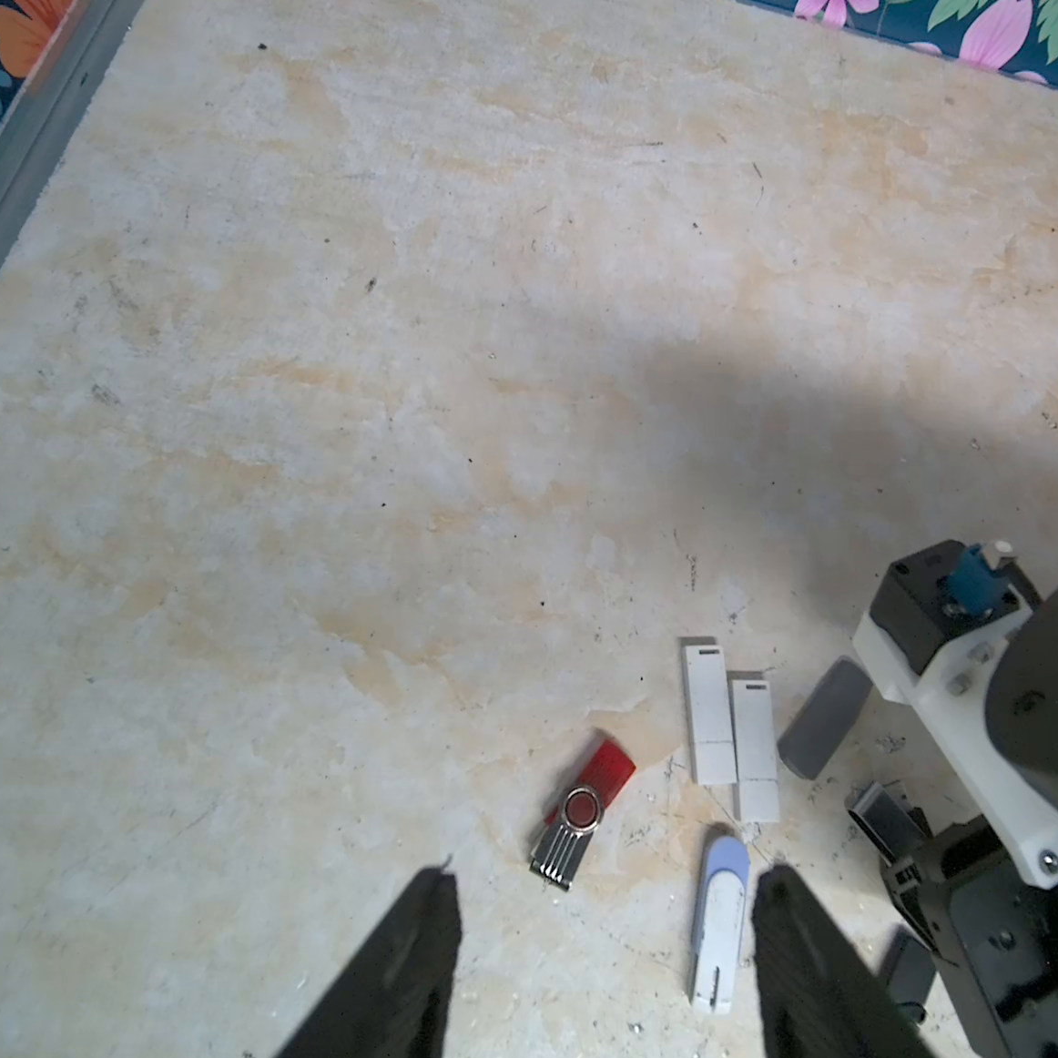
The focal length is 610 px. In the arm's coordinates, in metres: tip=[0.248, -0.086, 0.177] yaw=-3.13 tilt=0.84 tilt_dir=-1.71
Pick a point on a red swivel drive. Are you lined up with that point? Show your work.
Red swivel drive: pixel (584, 814)
Going straight down, the gripper lands at: (556, 832)
Offset right in the image ~ 0.011 m
Offset up in the image ~ 0.006 m
Image right, in the arm's axes = (cos(yaw), sin(yaw)) = (cos(-3.13), sin(-3.13)) = (-1.000, -0.012)
Image up, in the arm's axes = (-sin(yaw), cos(yaw)) = (0.012, -1.000)
Move = offset right * image right + offset up * image up = 0.011 * (-1.000, -0.012) + 0.006 * (0.012, -1.000) = (-0.011, -0.006) m
Target = tip + move = (0.248, -0.086) + (-0.011, -0.006) = (0.237, -0.092) m
Distance to move = sqrt((-0.011)**2 + (-0.006)**2) = 0.013 m
Lined up (within 0.02 m)? 0.013 < 0.02, so yes
